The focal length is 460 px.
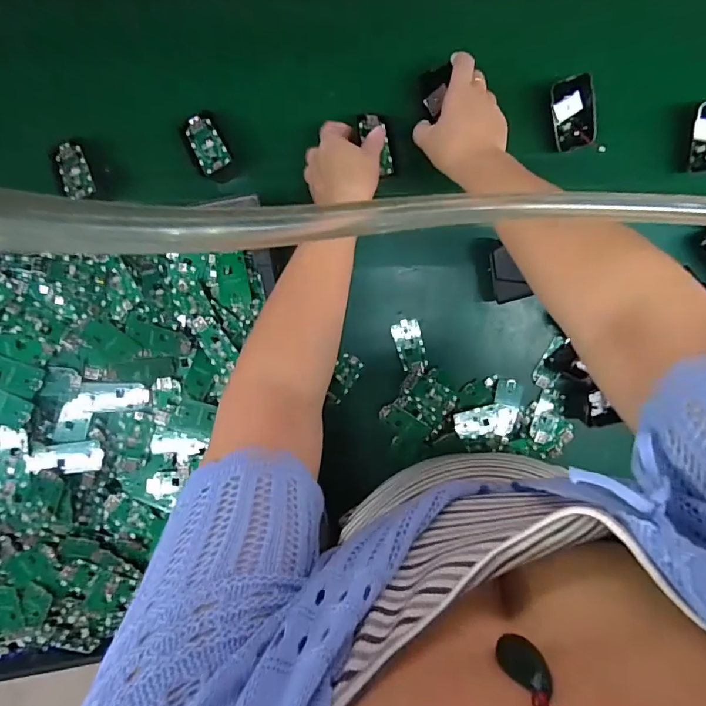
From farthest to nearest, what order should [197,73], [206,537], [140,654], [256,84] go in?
[256,84] → [197,73] → [206,537] → [140,654]

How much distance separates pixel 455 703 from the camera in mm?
170

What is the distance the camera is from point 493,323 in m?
0.535

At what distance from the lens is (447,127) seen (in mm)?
421

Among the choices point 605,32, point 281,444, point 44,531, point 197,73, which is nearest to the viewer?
point 281,444

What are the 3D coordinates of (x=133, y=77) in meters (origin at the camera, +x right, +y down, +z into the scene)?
(-0.312, -0.391, 0.647)

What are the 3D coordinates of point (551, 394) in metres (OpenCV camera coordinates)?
(0.237, 0.050, 0.547)

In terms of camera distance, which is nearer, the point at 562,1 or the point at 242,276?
the point at 242,276

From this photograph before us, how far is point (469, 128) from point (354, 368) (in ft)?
0.898

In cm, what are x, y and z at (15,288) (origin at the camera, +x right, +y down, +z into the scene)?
(-32.3, -6.2, 43.6)

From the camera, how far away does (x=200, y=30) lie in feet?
2.329

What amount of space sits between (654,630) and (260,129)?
2.919 feet

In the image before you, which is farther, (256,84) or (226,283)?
(256,84)

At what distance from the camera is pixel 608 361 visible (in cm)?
27.8

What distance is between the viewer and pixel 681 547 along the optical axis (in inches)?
7.10

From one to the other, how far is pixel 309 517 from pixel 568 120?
49.0 cm

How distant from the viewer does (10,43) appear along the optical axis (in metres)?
0.511

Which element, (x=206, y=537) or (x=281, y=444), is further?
(x=281, y=444)

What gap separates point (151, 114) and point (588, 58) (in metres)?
1.273

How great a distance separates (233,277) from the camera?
0.480 m

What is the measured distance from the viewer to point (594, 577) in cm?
22.0

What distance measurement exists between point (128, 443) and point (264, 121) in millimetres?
644

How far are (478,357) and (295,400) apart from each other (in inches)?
11.35
